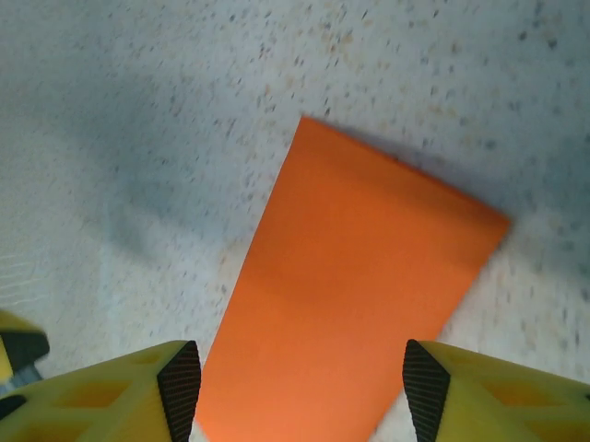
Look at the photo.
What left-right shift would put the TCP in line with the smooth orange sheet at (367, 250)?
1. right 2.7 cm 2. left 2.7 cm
1
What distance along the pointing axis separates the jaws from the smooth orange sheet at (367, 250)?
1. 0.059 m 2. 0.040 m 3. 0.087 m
1
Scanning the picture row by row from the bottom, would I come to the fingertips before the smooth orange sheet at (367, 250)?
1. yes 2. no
1
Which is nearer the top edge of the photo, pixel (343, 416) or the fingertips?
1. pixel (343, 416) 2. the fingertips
2
